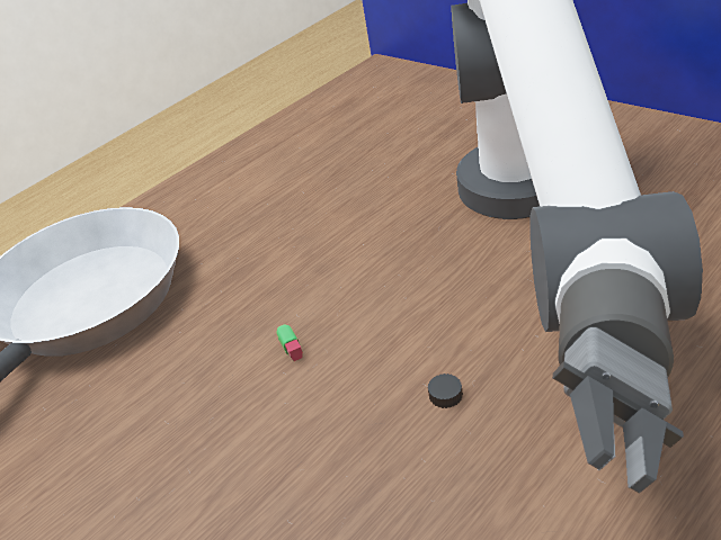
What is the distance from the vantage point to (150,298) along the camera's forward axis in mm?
778

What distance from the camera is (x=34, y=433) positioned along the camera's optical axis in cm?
69.4

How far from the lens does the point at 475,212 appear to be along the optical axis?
85.4 centimetres

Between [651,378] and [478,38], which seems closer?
[651,378]

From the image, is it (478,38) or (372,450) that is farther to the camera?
(478,38)

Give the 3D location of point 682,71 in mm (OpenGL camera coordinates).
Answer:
(408, 252, -916)

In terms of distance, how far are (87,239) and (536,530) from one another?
657mm

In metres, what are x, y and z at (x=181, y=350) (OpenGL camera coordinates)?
(-0.186, -0.084, -0.752)

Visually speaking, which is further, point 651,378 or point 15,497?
point 15,497

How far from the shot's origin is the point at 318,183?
3.170 ft

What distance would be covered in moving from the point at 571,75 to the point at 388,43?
690mm

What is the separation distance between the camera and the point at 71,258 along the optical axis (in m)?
0.915

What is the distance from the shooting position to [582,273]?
1.714 feet

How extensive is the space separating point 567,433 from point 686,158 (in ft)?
1.466

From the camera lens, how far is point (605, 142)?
58.6 cm

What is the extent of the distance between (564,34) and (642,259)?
0.722 feet

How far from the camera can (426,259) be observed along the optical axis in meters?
0.802
